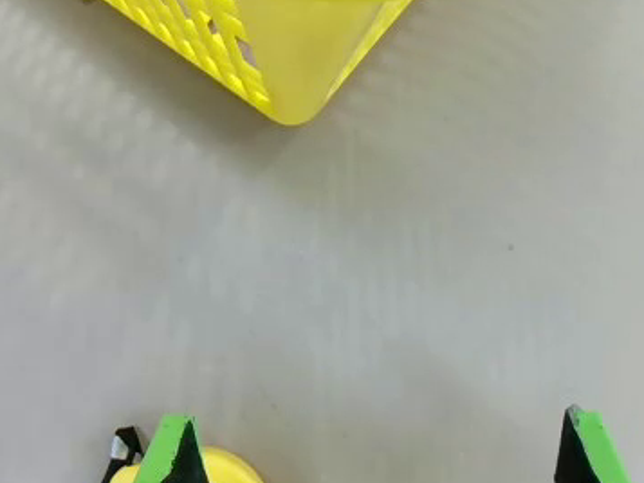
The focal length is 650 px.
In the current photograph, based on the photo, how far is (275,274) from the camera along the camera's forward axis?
0.255 metres

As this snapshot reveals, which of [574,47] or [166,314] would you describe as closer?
[166,314]

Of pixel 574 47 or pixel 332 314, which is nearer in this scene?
pixel 332 314

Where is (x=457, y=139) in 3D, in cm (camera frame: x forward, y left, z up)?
(26.8, -5.7, 4.3)

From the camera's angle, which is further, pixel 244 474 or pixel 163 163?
pixel 163 163

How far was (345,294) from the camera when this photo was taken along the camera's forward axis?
256 mm

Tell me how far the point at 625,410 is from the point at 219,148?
0.670ft

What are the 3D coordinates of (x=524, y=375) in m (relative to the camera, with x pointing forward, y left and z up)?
(0.254, -0.082, -0.055)

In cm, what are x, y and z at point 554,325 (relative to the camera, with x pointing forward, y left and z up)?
(25.9, -9.6, -3.5)

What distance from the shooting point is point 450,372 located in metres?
0.253

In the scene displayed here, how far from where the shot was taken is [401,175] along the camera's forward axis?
0.265 meters

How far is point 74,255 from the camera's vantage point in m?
0.252

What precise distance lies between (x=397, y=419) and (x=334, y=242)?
0.074 meters

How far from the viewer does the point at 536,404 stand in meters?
0.253

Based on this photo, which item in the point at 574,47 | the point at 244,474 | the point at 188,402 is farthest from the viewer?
the point at 574,47

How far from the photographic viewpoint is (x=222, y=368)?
24.8 centimetres

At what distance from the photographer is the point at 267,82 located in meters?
0.202

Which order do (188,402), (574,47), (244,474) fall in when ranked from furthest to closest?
(574,47) > (188,402) > (244,474)

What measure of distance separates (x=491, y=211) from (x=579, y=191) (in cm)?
4.3

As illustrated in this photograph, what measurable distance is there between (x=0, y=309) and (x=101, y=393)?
0.181ft

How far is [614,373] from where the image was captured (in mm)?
257

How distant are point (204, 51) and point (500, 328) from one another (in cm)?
15.8

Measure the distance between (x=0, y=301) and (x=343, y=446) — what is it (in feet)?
0.492
